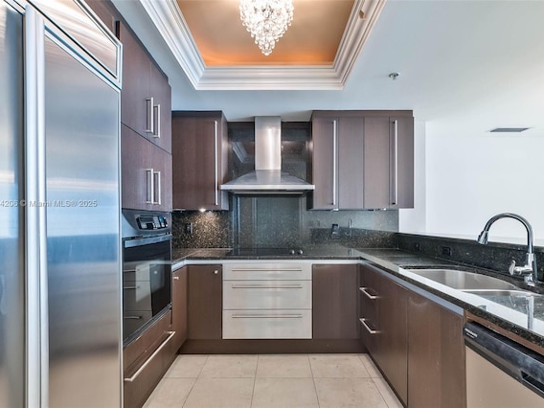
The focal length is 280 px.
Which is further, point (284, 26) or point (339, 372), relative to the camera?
point (339, 372)

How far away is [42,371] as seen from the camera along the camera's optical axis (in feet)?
2.66

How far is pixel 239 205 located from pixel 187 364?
1.59 meters

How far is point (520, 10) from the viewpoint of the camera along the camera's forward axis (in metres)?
1.37

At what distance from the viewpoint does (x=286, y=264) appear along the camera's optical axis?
8.17ft

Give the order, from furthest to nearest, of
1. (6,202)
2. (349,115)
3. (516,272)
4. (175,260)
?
(349,115) → (175,260) → (516,272) → (6,202)

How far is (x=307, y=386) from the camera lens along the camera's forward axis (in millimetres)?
2020

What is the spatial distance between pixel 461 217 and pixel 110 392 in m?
4.05

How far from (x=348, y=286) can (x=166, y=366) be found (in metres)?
1.57

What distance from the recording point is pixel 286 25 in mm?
1551

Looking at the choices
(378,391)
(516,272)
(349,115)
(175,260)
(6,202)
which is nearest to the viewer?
(6,202)

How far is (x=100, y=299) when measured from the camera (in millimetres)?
1090

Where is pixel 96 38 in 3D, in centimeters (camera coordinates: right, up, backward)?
(-67, 63, -109)

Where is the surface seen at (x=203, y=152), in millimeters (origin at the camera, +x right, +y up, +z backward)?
(-674, 509, -2798)

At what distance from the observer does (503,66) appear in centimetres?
191

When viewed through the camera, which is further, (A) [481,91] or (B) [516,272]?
(A) [481,91]

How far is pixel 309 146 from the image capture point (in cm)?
299

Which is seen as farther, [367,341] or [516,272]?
[367,341]

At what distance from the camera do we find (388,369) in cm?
189

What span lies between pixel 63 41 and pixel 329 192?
2.31 metres

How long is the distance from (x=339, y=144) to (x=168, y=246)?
187 centimetres

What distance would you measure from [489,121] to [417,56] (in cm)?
197

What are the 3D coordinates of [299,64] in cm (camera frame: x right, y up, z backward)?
(22, 112, -224)
